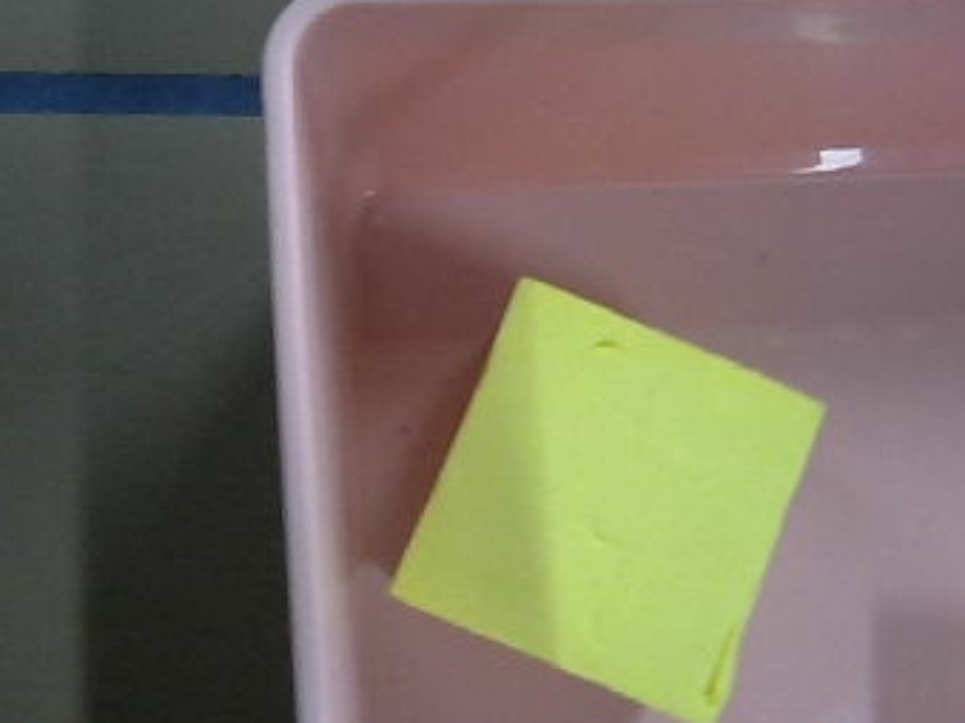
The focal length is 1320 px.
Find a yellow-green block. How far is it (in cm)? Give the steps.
Pixel: (602, 519)
Endpoints: (551, 662), (684, 344)
Apparent size = sqrt((684 - 551)**2 + (662 - 344)**2) = 345 px
Real size ~ 6.1 cm
Distance = focal length * real size / apparent size = 1320 * 6.1 / 345 = 23.3 cm
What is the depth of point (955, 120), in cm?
28.8
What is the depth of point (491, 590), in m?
0.231
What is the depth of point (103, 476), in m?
0.291
